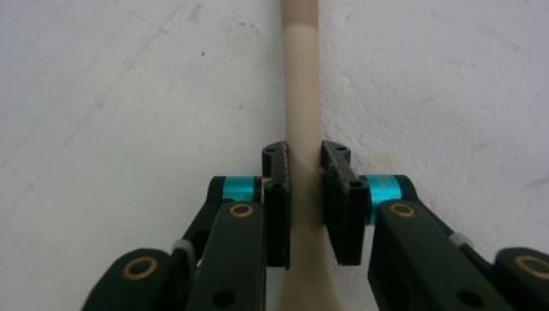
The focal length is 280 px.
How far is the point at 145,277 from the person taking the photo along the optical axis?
52 mm

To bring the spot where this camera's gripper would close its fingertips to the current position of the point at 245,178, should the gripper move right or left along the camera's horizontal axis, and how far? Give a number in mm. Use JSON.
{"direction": "left", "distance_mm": 18}

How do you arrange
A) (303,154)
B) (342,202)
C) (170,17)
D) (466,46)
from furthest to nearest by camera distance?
1. (170,17)
2. (466,46)
3. (303,154)
4. (342,202)

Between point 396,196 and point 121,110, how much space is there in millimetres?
123

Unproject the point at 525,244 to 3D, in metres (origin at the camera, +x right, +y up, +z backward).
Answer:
(0.087, -0.030, -0.096)

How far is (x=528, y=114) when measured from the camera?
0.11 metres

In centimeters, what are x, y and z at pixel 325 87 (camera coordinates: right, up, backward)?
(2.2, 2.9, -11.9)

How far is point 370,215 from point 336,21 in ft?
0.30

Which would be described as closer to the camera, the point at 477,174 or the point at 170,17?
the point at 477,174

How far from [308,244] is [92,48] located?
0.464ft

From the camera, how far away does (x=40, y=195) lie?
0.13 metres

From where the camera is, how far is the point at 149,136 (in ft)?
0.41

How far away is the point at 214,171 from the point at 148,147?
0.110 feet

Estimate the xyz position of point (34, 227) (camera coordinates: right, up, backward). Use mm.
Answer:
(-105, -31, -122)

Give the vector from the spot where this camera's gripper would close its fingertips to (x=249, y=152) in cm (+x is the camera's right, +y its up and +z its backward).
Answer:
(-1.9, 1.0, -0.5)

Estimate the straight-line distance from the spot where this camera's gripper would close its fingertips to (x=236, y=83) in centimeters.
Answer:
5.0

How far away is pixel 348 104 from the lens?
11.6 cm

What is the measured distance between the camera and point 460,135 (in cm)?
10.7

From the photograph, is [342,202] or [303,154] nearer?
[342,202]

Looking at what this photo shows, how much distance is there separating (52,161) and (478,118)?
184 millimetres

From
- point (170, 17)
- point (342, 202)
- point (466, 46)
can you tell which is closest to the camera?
point (342, 202)

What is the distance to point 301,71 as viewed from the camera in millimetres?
100

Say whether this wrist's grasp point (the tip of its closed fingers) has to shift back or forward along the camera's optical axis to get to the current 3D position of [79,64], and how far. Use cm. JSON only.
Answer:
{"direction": "forward", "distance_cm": 2.7}

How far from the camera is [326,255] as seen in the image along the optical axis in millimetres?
87

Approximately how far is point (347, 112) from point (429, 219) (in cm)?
6.1

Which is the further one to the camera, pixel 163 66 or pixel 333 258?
pixel 163 66

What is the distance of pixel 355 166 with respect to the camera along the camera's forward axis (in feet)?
0.36
